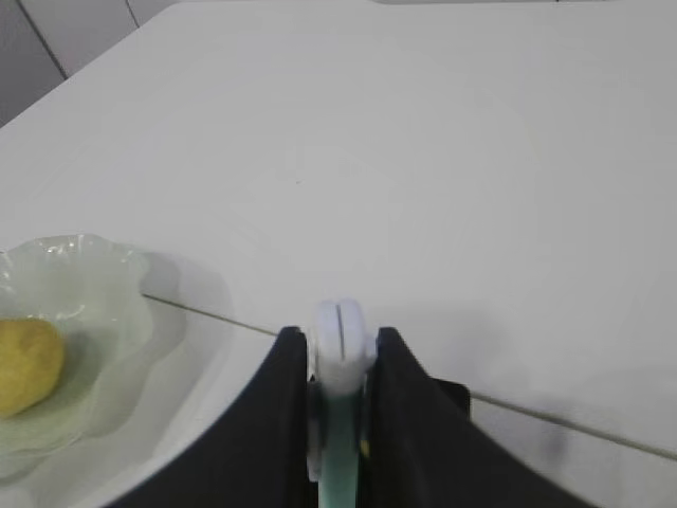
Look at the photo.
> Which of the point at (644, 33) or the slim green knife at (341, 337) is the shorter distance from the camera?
slim green knife at (341, 337)
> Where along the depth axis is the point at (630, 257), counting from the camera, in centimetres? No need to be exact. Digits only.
39
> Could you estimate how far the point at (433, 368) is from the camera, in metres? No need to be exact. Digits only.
0.35
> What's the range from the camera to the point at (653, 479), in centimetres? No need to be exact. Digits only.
28
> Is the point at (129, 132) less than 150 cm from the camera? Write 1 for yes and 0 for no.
1
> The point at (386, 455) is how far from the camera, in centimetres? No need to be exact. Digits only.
9
